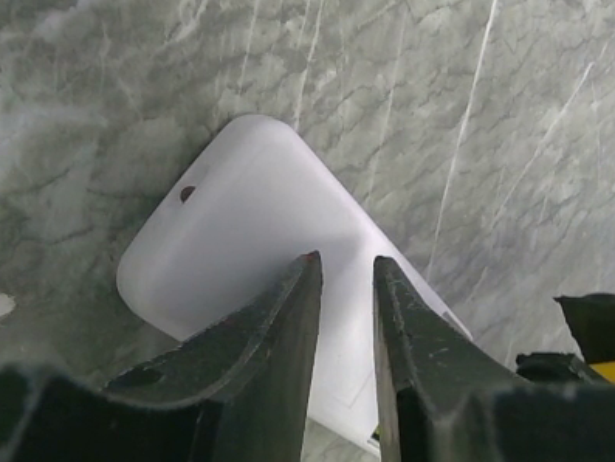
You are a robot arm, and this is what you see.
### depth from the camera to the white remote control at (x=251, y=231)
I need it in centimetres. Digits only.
14

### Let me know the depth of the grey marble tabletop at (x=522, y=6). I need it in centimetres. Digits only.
21

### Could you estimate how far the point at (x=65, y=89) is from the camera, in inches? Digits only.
5

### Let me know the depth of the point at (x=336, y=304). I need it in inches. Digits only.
6

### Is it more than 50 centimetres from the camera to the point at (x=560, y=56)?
No.

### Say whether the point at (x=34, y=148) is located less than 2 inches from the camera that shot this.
No.

